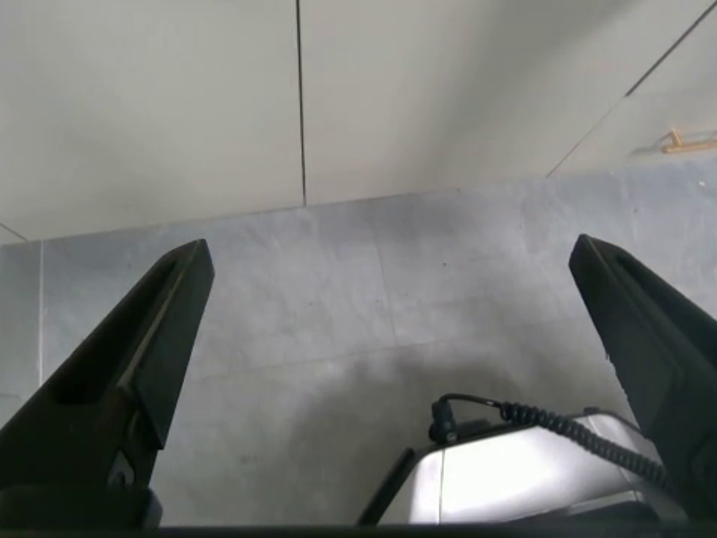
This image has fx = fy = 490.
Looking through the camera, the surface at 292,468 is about 0.74 meters away.
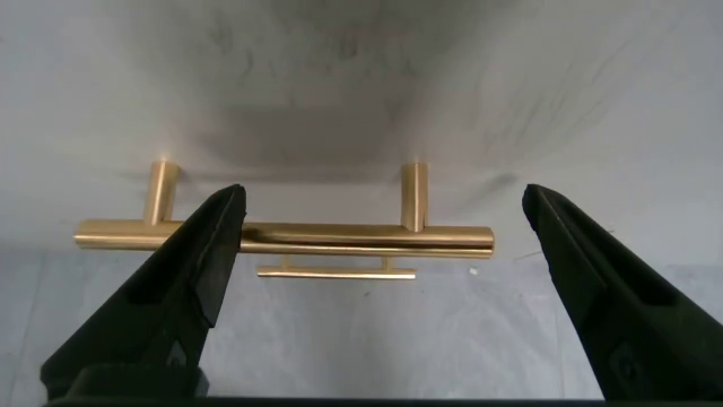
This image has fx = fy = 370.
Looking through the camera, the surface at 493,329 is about 0.55 meters away.
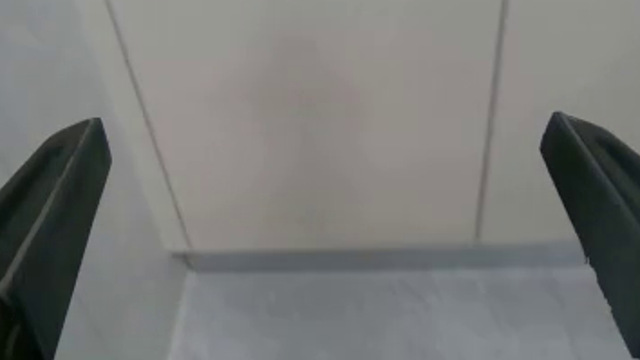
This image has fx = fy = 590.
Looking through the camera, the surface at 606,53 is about 0.63 meters away.
